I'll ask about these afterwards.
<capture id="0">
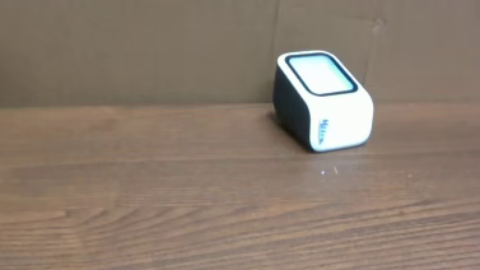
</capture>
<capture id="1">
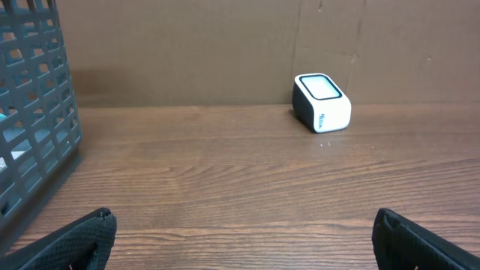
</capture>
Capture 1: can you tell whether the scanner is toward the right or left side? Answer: right
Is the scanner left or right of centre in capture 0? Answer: right
